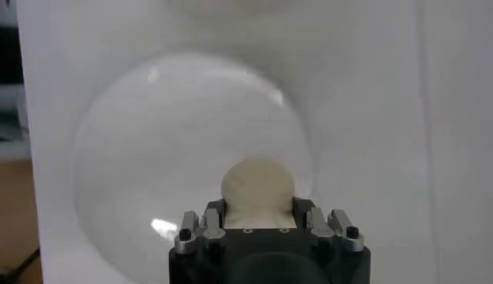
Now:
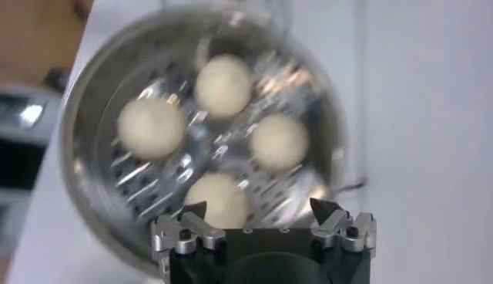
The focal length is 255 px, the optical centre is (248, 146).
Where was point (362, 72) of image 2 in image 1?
out of view
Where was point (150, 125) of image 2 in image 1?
out of view
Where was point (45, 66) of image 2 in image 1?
out of view
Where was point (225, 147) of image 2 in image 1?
out of view
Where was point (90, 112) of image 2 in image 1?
out of view
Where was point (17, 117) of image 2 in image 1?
out of view
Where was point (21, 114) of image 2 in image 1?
out of view
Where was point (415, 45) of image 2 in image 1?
out of view
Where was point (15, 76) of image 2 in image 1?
out of view
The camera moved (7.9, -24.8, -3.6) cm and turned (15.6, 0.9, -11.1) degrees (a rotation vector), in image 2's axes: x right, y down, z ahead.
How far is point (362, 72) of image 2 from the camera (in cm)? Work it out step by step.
Same point in image 1: out of view, so can't triangulate
Depth by eye ~ 59.7 cm
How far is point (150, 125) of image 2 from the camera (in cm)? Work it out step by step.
Same point in image 1: out of view, so can't triangulate
Depth by eye ~ 28.0 cm
